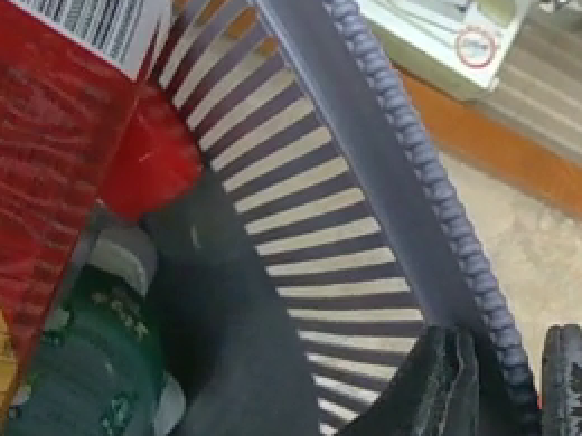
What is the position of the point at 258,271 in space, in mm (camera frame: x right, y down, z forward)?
(-4, 9, 169)

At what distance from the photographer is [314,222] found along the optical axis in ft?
0.50

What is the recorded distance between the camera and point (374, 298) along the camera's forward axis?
0.487 ft

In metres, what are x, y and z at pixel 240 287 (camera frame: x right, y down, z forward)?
(-0.008, 0.012, 0.173)

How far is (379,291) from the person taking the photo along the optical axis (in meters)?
0.15

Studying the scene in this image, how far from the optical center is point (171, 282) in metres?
0.18

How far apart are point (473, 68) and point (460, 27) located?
0.02 metres

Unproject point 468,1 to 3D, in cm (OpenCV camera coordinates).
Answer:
(7.2, -8.9, 39.0)

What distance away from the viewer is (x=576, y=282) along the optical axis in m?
0.45

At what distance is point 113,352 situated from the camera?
6.97 inches

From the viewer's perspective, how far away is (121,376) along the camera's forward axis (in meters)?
0.18

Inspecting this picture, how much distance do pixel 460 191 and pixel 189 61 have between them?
0.30 metres

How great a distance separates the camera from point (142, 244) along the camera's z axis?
17.9 centimetres

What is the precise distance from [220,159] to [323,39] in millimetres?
40

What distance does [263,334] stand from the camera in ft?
0.57

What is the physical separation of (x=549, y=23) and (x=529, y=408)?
0.34m

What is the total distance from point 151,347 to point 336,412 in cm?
3.6

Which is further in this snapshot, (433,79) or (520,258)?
(520,258)

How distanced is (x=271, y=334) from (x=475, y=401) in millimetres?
64
